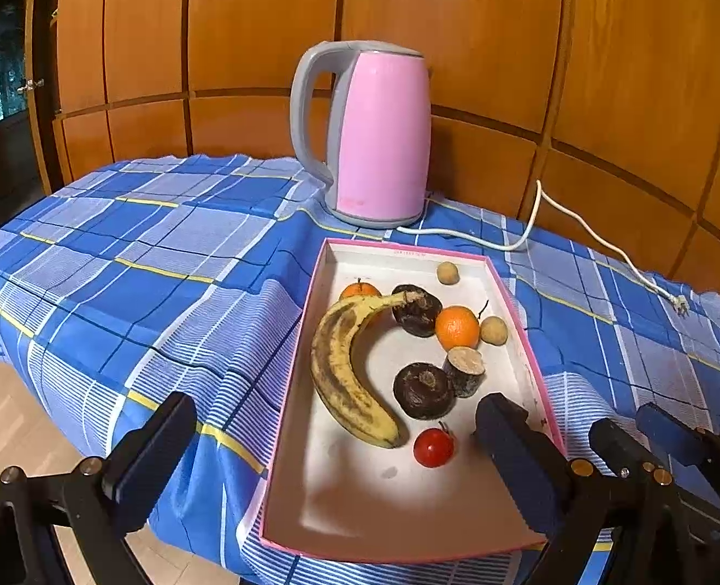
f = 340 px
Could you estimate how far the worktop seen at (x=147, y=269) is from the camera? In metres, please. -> 0.344 metres
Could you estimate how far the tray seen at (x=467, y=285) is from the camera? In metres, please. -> 0.367 metres
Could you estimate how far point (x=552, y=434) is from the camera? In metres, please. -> 0.197 metres
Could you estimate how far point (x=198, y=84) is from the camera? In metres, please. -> 0.599 metres
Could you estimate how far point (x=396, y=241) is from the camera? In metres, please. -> 0.427 metres
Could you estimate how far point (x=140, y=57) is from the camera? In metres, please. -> 0.572 metres
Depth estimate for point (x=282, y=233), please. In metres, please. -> 0.393 metres
